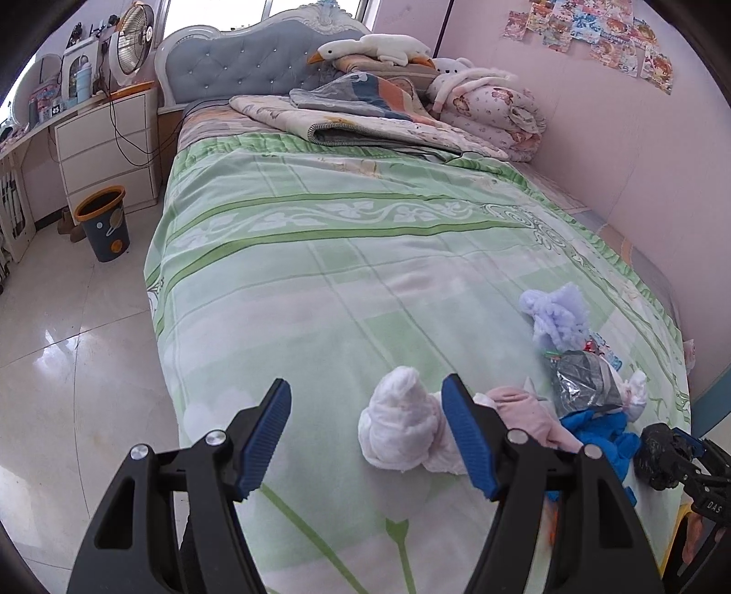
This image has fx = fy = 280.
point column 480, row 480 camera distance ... 6.6 centimetres
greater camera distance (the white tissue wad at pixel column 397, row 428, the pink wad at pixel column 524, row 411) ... the pink wad
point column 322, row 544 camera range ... 9.5 centimetres
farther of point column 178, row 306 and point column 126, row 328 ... point column 126, row 328
